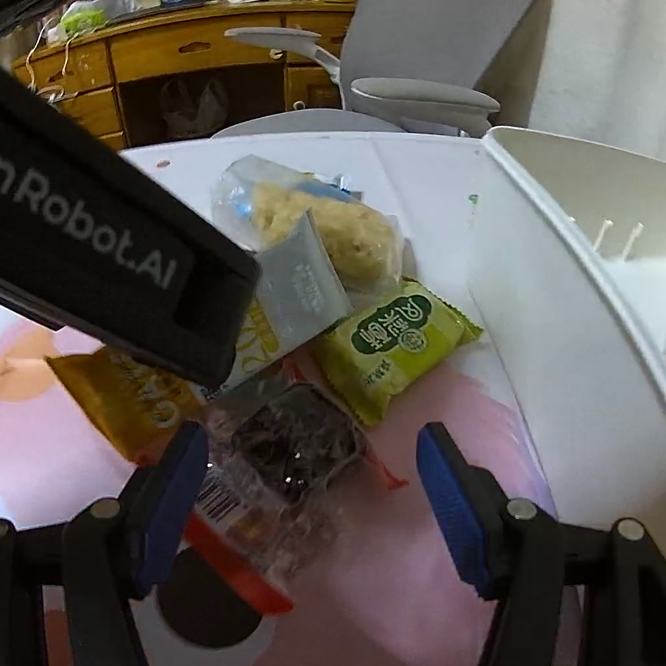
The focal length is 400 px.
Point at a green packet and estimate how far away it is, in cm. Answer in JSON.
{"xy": [393, 343], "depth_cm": 17.3}
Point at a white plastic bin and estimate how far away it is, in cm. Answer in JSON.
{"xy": [620, 441], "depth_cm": 9.3}
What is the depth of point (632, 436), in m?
0.088
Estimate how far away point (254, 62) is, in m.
0.929
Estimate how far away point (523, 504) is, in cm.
7.5
